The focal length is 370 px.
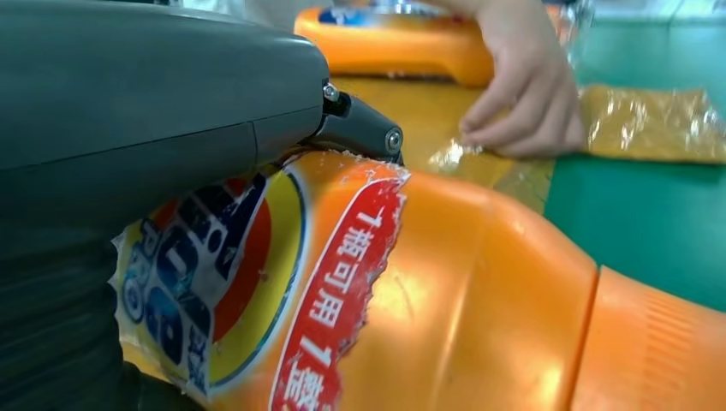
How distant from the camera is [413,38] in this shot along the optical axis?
38.7cm

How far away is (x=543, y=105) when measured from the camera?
259 millimetres

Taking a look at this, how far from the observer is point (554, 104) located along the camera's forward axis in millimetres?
261

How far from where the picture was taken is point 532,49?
252mm

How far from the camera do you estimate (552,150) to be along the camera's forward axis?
0.870 ft
